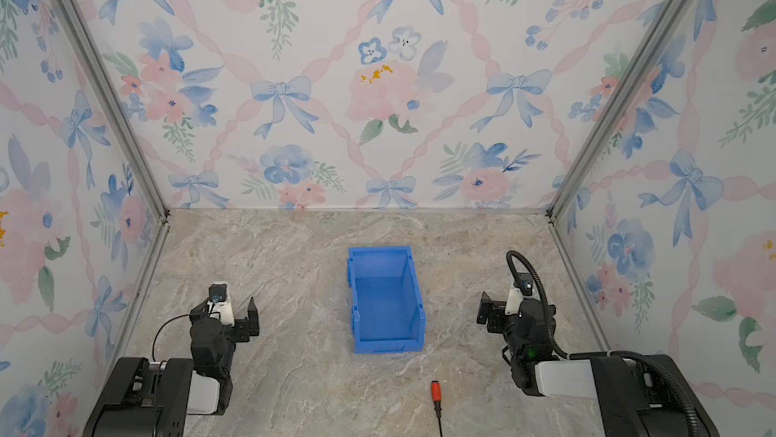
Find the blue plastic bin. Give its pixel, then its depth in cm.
(387, 308), 101.4 cm
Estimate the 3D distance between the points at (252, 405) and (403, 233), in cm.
60.9
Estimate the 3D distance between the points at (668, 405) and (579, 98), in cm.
76.6
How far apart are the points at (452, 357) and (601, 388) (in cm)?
44.3
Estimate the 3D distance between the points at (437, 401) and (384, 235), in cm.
47.8
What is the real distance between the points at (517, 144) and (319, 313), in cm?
68.1
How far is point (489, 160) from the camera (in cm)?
112.3
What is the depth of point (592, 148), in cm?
105.0
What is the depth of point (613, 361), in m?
0.513
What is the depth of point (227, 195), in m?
1.218
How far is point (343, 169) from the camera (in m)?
1.149
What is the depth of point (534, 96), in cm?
97.8
